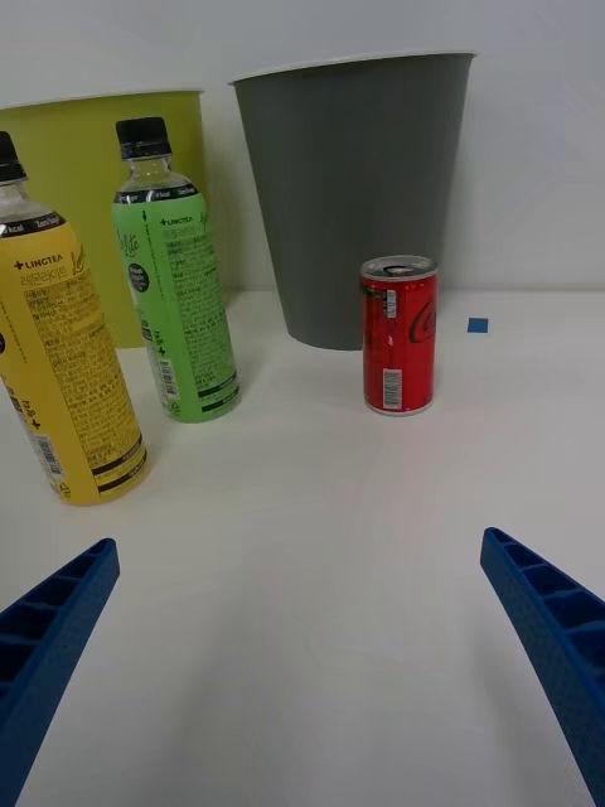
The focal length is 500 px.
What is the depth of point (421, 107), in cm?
35.7
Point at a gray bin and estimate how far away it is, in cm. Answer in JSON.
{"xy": [353, 189], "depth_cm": 38.6}
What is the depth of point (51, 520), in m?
0.30
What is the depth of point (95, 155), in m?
0.41
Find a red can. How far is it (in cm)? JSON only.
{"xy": [398, 336], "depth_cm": 32.8}
